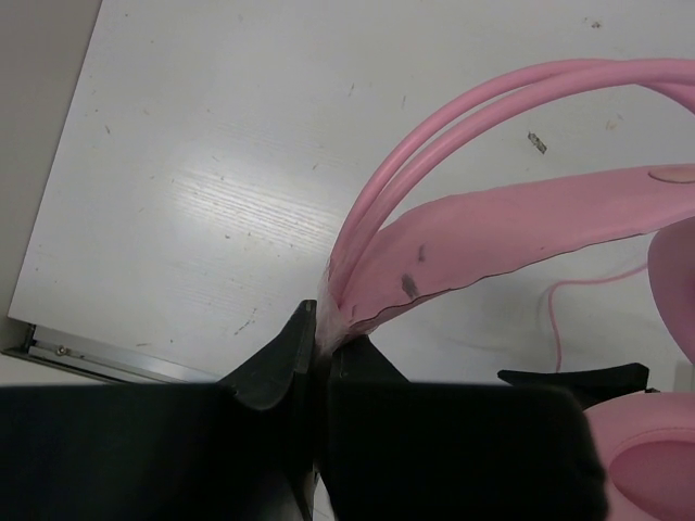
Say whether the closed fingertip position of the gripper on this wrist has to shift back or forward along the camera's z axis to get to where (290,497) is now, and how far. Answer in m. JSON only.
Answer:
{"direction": "back", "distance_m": 0.074}

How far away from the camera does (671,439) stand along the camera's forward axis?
18.1cm

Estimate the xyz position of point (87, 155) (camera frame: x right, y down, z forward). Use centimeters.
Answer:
(-30.0, -12.5, 48.7)

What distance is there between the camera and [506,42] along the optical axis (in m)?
0.524

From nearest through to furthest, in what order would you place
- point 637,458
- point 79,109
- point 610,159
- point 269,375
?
1. point 269,375
2. point 637,458
3. point 79,109
4. point 610,159

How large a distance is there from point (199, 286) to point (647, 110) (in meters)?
0.602

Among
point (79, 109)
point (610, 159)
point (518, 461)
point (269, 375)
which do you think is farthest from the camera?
point (610, 159)

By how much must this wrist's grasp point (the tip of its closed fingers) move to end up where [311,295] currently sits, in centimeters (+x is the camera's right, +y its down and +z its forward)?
(-3.8, 2.1, 36.3)

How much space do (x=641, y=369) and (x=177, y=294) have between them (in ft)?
1.532

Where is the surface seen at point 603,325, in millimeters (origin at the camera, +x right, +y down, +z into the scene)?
(327, 77, 540)

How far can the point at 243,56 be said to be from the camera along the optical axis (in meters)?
0.499

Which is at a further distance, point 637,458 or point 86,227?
point 86,227

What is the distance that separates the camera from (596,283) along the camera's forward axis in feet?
1.767

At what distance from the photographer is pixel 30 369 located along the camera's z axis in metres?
0.481

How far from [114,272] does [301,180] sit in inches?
9.56

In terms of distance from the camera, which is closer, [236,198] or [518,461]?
[518,461]

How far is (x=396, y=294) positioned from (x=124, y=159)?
0.490 m

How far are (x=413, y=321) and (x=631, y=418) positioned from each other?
334 millimetres

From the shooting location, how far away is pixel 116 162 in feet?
1.609

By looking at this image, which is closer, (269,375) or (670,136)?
(269,375)

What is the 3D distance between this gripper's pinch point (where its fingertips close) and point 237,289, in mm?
377

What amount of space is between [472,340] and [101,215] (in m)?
0.467

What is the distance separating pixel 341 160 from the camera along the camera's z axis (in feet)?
1.677

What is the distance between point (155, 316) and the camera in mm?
498

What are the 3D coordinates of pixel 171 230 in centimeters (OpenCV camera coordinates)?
(-20.6, -4.0, 49.7)

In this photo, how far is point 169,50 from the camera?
19.37 inches

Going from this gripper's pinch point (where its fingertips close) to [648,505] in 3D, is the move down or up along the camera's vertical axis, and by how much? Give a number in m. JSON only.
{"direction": "down", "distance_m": 0.082}
